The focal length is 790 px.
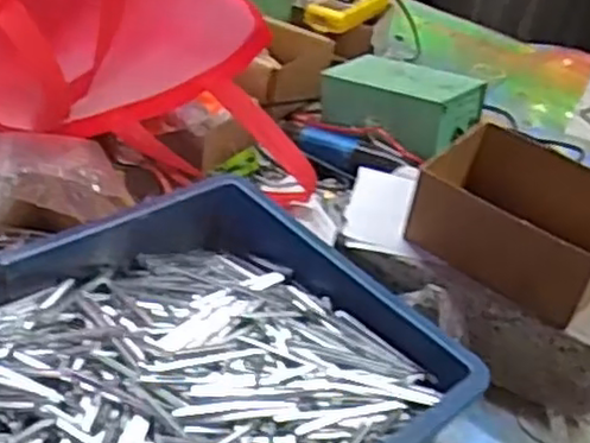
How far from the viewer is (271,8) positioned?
3.305 feet

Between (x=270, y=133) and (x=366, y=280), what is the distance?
20.0 cm

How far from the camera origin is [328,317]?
60.4cm

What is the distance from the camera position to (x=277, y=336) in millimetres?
580

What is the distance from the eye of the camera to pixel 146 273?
62.6cm

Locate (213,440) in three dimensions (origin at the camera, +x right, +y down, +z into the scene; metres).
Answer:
(-0.052, 0.138, 0.501)

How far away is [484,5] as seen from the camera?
1.791m

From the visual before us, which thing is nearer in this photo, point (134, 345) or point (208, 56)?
point (134, 345)

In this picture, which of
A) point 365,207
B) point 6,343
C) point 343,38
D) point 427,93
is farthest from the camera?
point 343,38

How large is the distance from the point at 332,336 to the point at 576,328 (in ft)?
0.594

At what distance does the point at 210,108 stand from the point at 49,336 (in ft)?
1.039

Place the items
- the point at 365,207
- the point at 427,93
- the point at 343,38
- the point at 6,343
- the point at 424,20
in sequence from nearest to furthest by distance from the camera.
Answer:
1. the point at 6,343
2. the point at 365,207
3. the point at 427,93
4. the point at 343,38
5. the point at 424,20

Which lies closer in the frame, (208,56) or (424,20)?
(208,56)

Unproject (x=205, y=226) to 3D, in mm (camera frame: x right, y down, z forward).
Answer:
(-76, 4, 679)

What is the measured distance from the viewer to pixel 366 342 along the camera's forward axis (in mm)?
584

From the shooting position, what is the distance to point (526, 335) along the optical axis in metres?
0.600

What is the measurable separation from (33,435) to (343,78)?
0.496 metres

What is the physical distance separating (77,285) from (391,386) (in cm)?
24.1

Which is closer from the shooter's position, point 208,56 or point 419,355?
point 419,355

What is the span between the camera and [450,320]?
58.9 centimetres

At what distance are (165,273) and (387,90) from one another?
0.319m

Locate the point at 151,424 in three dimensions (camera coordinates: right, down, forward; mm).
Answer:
(-92, 130, 509)

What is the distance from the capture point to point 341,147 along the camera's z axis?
0.817m
